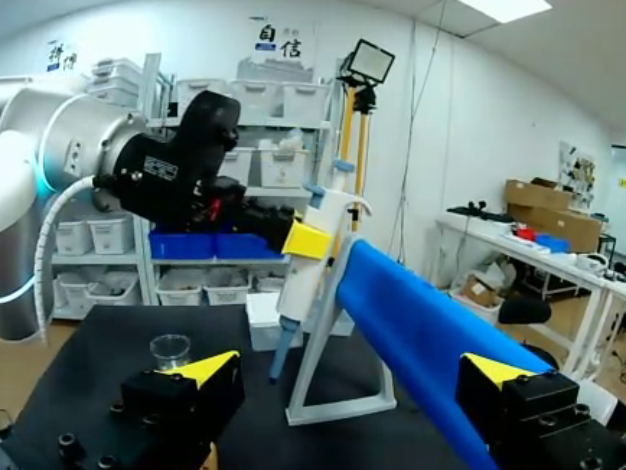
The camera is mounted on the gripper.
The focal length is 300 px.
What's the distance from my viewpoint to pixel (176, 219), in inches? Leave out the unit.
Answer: 8.7
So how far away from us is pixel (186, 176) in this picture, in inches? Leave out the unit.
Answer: 8.4
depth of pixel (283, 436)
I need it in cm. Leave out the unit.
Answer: 34.7
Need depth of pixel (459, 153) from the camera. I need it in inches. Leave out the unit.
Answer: 103.3
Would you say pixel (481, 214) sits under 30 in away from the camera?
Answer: no
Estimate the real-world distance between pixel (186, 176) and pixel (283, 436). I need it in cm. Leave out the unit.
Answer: 34.5
